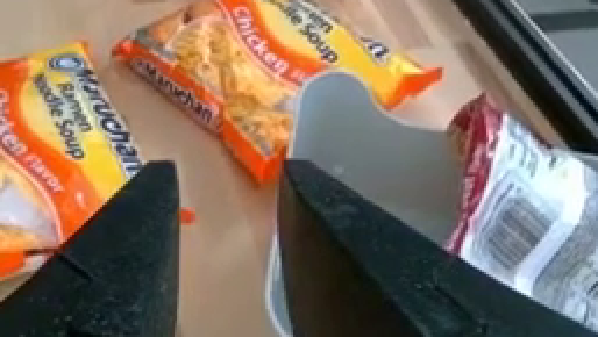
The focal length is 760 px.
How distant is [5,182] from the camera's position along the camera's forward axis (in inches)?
12.55

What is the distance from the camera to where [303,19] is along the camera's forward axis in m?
0.422

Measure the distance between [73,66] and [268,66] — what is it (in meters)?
0.103

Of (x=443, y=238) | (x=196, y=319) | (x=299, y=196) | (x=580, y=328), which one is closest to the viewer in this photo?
(x=580, y=328)

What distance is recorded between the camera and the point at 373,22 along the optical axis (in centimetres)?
49.1

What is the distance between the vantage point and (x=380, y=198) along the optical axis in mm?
386

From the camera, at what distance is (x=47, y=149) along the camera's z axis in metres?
0.334

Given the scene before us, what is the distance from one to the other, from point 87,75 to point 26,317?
13.26 inches

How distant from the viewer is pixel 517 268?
1.014ft

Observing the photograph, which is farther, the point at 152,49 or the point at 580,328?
the point at 152,49

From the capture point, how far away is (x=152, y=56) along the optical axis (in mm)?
411

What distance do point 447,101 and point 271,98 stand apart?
11.3 centimetres

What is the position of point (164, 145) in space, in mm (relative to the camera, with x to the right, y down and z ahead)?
(-72, -12, 397)

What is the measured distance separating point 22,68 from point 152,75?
0.239 feet

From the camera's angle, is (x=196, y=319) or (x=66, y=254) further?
(x=196, y=319)

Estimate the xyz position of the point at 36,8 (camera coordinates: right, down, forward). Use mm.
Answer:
(-166, -101, 457)

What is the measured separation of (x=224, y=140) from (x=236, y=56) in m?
0.046

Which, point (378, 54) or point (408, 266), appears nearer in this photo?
point (408, 266)

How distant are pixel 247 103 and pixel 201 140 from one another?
0.034 meters

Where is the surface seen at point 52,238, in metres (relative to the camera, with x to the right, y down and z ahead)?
(-0.105, 0.030, 0.317)

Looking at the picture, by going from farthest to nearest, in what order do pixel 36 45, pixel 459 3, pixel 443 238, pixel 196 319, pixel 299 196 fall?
pixel 459 3 > pixel 36 45 > pixel 443 238 > pixel 196 319 > pixel 299 196

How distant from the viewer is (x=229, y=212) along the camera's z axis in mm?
375

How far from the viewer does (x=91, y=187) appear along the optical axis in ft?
1.085
